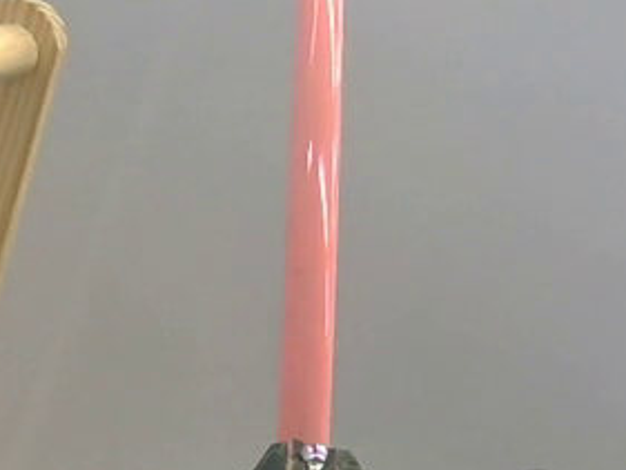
Along the camera's viewing axis, the spot at pixel (255,324) is 80 cm out.
Between the spot at pixel (272,32) and the spot at pixel (395,393), the nearer to the camera turns out to be the spot at pixel (272,32).
Of the spot at pixel (163,87) and the spot at pixel (192,448), the more remote from the camera is the spot at pixel (192,448).
